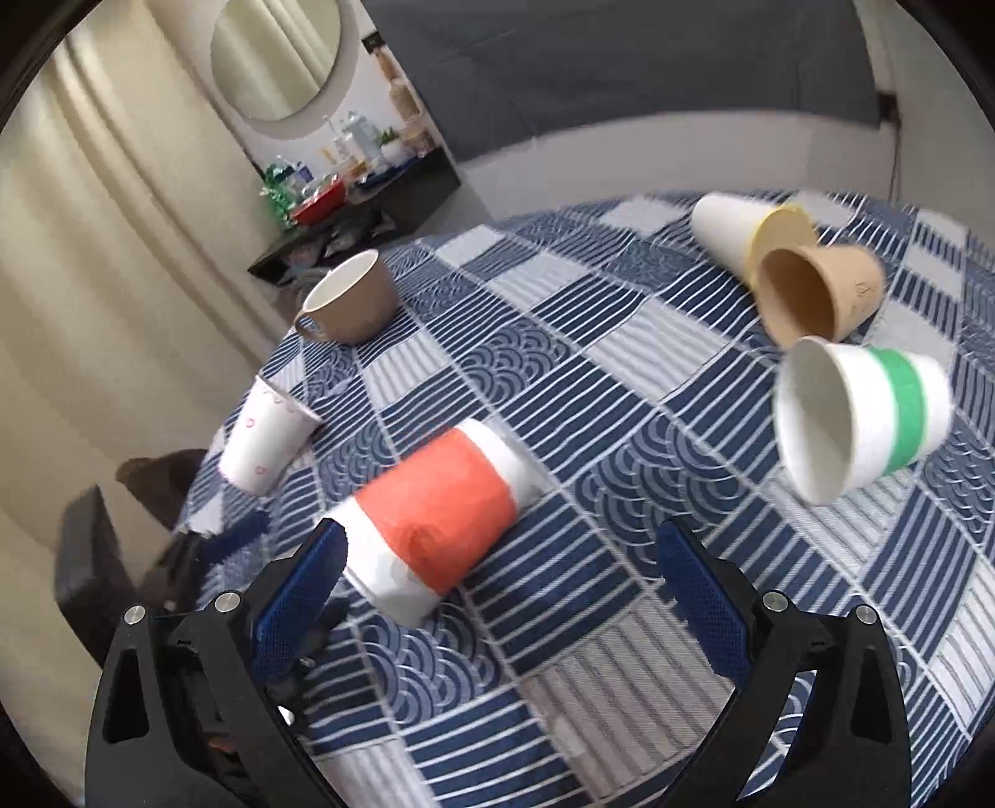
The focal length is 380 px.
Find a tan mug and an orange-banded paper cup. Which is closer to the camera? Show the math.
Tan mug: at (354, 301), depth ~ 34.6 cm
Orange-banded paper cup: at (426, 520), depth ~ 15.5 cm
Compare the depths: 15.5 < 34.6
Closer to the camera: orange-banded paper cup
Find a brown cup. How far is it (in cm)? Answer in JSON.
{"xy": [809, 290], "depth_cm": 18.0}
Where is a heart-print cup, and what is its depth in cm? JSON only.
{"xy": [274, 424], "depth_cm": 27.6}
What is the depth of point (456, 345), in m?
0.323
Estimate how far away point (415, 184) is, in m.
0.801
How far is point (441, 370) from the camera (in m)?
0.309
